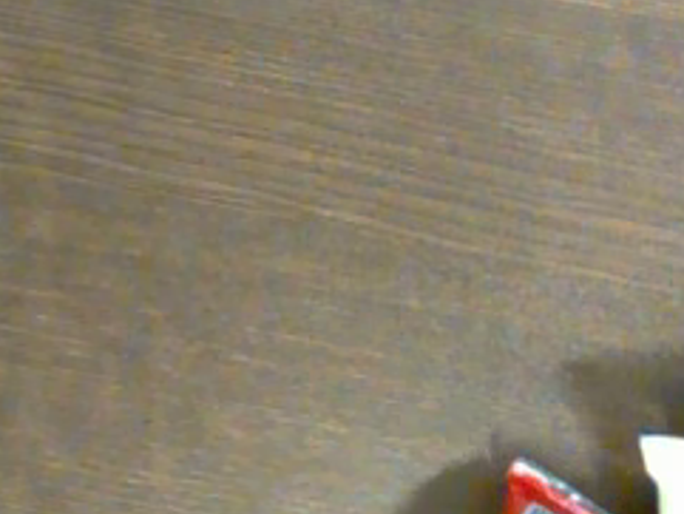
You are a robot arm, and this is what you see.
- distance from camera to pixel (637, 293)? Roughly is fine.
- about 0.38m
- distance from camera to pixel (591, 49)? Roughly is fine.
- about 0.39m
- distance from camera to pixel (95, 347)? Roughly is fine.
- about 0.34m
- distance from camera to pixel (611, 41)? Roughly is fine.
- about 0.39m
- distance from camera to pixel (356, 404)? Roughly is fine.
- about 0.35m
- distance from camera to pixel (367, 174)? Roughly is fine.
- about 0.37m
